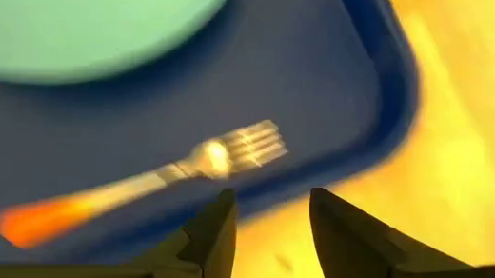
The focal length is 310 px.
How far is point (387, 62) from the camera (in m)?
0.216
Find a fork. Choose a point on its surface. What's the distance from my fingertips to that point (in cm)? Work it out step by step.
Where the fingertips would meet: pixel (272, 199), depth ≈ 10.9 cm
Fork: pixel (141, 179), depth ≈ 19.6 cm
Ahead = object depth - fingertip depth = 19.6 - 10.9 = 8.7 cm
Right of the fingertips ≈ -7.5 cm
Down from the fingertips ≈ 0.2 cm
Straight-line distance = √(ahead² + right² + down²) = √(8.7² + (-7.5)² + 0.2²) = 11.5 cm
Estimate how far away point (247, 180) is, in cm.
20.3
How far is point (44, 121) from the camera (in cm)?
19.7
